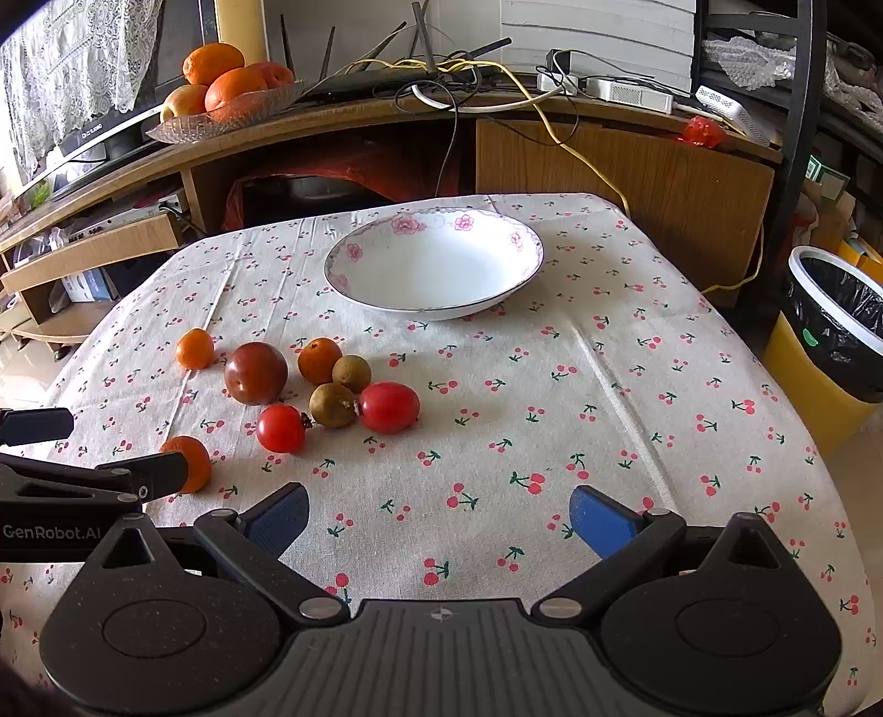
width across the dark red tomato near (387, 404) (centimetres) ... 3.4
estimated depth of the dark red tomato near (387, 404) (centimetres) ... 22.6
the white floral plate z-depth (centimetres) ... 36.1
